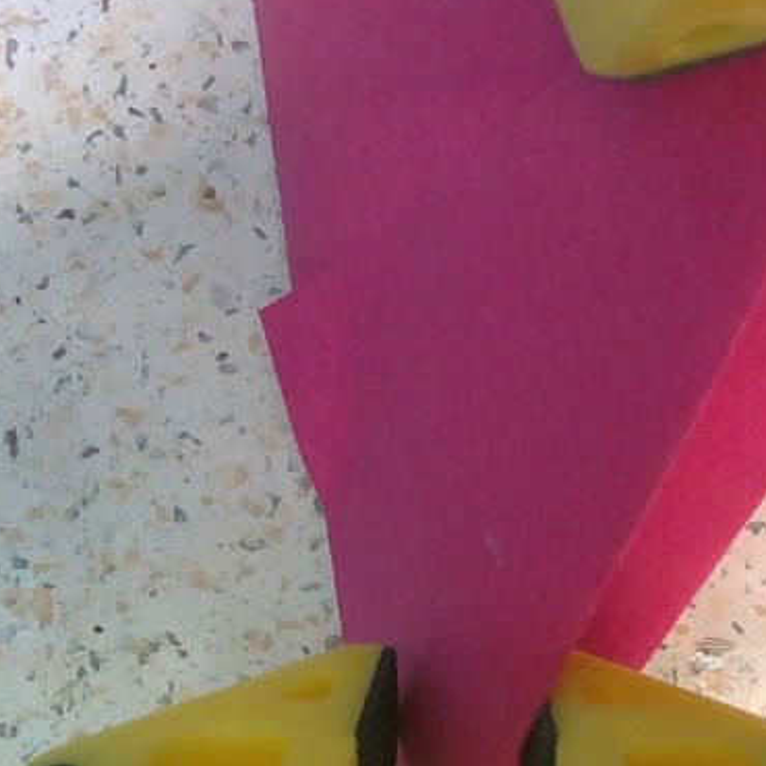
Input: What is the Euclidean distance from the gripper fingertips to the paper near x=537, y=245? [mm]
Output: ~51 mm
